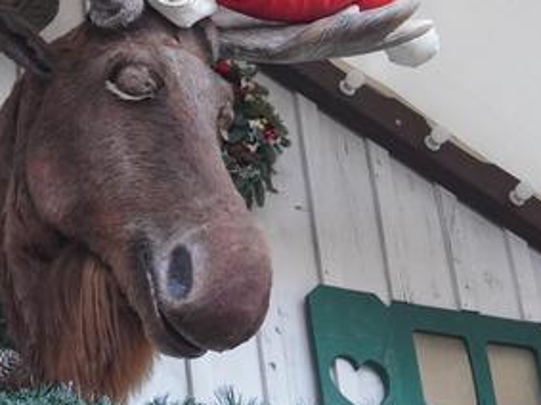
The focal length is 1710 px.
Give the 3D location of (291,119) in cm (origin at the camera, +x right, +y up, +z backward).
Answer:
(5, 19, -383)

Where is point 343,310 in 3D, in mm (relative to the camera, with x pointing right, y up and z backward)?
(150, -224, -3576)

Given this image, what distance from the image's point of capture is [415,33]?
308 centimetres

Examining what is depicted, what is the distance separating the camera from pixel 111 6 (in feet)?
9.45

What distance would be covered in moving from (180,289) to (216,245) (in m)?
0.09

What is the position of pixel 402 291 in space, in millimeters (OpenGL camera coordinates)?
(282, -191, -3714)

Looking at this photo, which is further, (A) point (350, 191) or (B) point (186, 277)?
(A) point (350, 191)

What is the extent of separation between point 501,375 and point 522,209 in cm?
39

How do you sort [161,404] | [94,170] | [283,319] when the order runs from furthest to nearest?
1. [283,319]
2. [94,170]
3. [161,404]

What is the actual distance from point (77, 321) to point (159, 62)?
46 centimetres

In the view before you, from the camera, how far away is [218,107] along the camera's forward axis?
9.58 feet

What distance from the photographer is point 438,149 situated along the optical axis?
152 inches

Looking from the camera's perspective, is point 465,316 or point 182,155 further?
point 465,316

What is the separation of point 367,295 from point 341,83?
502mm

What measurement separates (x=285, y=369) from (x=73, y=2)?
0.93 metres

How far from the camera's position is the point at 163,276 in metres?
2.62

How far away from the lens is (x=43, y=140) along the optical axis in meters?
2.86

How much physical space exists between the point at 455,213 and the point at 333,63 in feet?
1.44

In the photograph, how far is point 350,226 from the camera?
12.3 feet

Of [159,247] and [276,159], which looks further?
[276,159]

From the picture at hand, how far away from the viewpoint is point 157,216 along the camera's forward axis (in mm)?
2665

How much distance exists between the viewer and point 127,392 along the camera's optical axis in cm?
279

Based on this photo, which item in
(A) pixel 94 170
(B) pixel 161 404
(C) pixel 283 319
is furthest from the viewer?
(C) pixel 283 319
